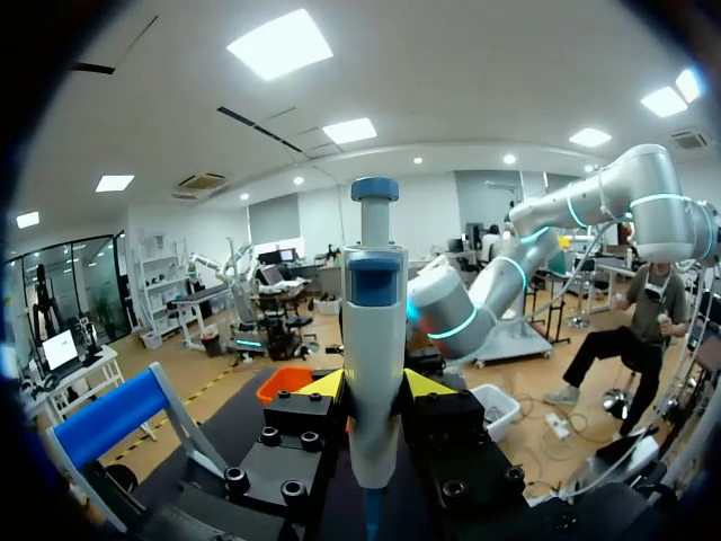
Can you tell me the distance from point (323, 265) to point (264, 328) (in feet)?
6.598

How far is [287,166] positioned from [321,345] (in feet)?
9.707

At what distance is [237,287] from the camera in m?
2.613

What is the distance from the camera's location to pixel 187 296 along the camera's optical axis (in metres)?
2.679

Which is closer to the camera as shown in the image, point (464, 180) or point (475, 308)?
point (475, 308)

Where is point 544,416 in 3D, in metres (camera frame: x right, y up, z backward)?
(1.134, -0.883, -1.079)

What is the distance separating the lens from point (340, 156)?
3425 millimetres

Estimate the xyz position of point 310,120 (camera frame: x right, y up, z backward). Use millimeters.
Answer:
(-699, 1840, -2199)

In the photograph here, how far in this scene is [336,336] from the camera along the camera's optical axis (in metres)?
2.957

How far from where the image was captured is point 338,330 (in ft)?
10.307

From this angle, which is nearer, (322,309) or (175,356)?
(175,356)

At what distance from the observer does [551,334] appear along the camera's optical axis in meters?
2.098

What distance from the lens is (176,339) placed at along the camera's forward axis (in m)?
2.973

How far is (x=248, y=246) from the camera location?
10.689 ft

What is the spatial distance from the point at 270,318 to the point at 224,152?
2.293 meters

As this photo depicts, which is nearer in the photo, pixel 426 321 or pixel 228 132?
pixel 426 321

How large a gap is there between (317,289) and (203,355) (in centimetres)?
306.1

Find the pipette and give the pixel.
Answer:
[374, 339]
